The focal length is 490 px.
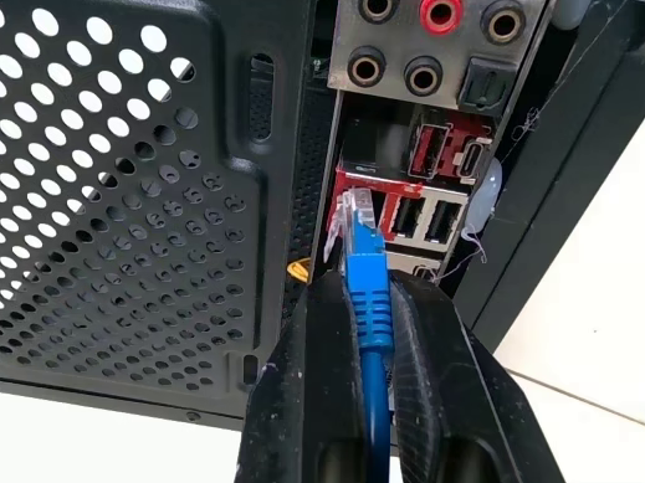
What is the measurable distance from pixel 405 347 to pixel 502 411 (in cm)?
1.6

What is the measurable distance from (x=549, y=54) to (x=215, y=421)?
0.556 feet

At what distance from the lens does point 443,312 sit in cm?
7.4

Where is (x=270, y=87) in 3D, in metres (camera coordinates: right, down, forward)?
(-0.012, -0.034, 0.110)

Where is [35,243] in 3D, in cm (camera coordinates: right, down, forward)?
(-8.1, 0.1, 13.7)

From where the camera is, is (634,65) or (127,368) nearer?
(634,65)

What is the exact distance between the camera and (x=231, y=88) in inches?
4.15

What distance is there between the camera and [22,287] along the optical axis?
5.89 inches

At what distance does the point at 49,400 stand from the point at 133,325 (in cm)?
7.6

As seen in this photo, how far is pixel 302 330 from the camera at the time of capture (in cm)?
7.2

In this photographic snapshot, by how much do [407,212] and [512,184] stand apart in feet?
0.084

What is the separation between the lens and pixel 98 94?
0.106m

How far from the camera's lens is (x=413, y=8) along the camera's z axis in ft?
0.301

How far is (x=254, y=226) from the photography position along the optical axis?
12.8 cm

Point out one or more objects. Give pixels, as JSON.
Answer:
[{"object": "port", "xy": [379, 206]}, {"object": "blue ethernet cable", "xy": [367, 299]}]

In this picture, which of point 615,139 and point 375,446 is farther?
point 615,139

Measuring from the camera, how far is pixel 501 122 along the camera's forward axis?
10.3cm

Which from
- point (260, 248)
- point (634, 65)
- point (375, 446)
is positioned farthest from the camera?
point (260, 248)
